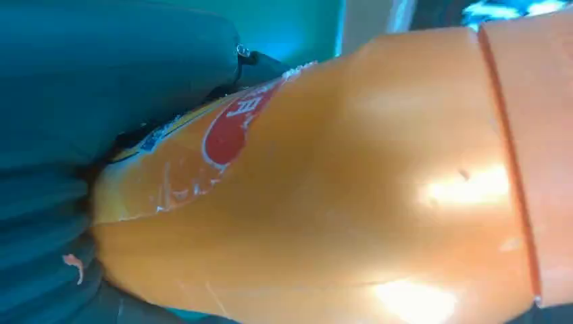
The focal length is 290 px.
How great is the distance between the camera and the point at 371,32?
0.80 metres

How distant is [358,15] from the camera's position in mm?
798

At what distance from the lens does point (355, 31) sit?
830 millimetres
